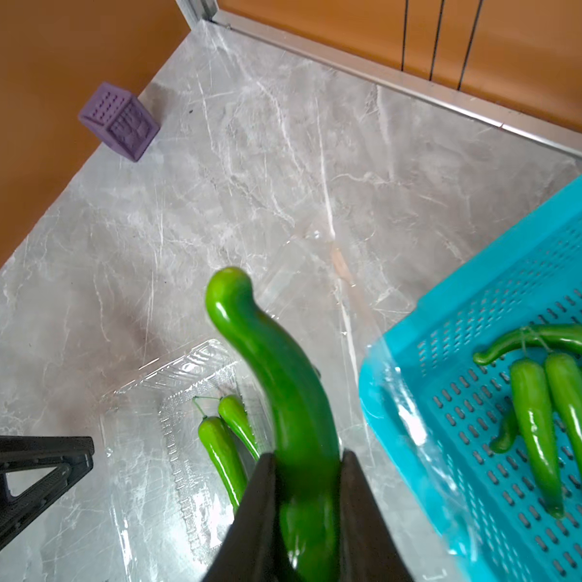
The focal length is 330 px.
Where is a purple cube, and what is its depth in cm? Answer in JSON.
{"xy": [115, 116], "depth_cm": 38.2}
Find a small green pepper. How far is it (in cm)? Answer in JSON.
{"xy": [529, 380], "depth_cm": 22.9}
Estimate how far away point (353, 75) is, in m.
0.392
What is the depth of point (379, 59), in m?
0.413
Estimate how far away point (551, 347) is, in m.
0.254
